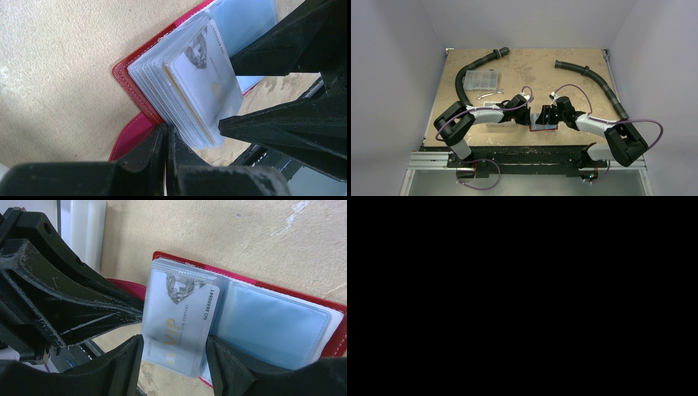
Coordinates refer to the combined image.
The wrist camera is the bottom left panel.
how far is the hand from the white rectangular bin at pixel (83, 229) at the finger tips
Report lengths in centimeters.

15.6

